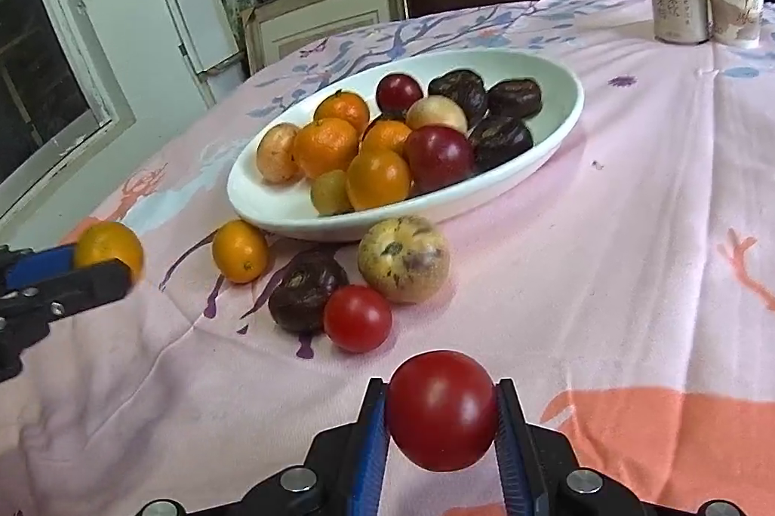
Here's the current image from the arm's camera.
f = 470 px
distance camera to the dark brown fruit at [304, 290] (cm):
21.4
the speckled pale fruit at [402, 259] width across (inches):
1.6
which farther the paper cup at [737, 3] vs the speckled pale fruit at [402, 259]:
paper cup
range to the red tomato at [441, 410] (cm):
10.7
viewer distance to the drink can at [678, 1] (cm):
37.3
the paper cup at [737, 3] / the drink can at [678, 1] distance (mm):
65
